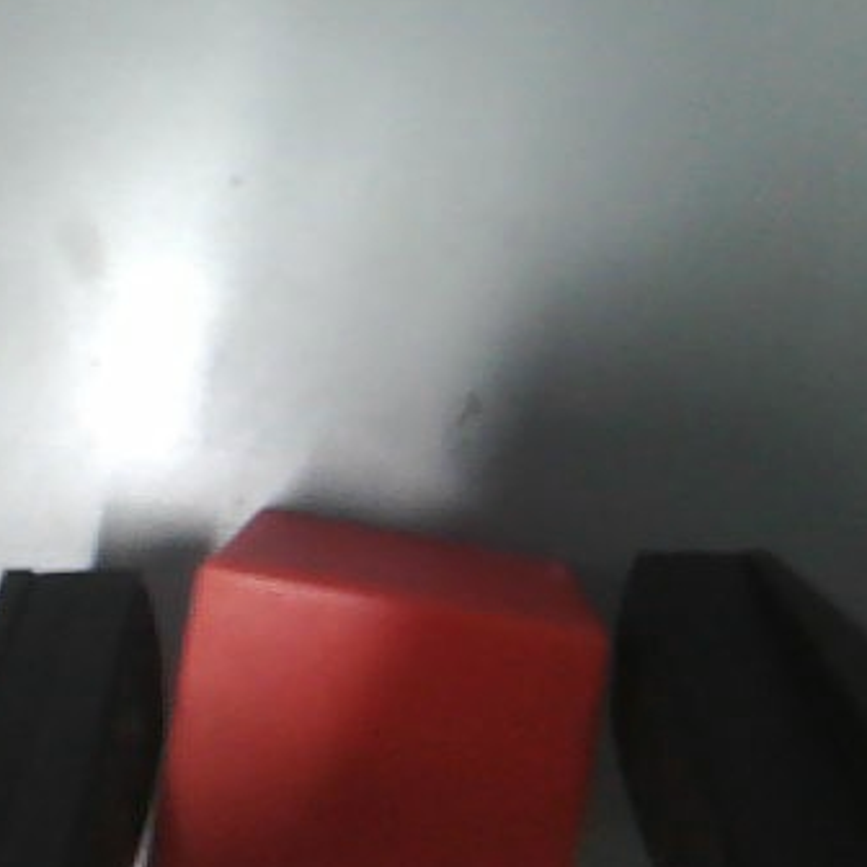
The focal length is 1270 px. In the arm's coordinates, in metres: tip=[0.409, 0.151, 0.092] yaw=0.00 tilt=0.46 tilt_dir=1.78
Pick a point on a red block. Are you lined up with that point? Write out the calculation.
Red block: at (383, 739)
Where the gripper would land: (380, 617)
Error right in the picture ≈ 0.001 m
Error up in the picture ≈ -0.007 m
Picture right, in the arm's axes = (cos(yaw), sin(yaw)) = (cos(0.00), sin(0.00)) = (1.000, 0.000)
Picture up, in the arm's axes = (-sin(yaw), cos(yaw)) = (0.000, 1.000)
Move = error right * picture right + error up * picture up = 0.001 * (1.000, 0.000) + (-0.007) * (0.000, 1.000) = (0.001, -0.007) m
Target = tip + move = (0.409, 0.151) + (0.001, -0.007) = (0.410, 0.144) m
Distance to move = sqrt(0.001^2 + (-0.007)^2) = 0.007 m
Lined up (within 0.02 m)? 0.007 < 0.02, so yes
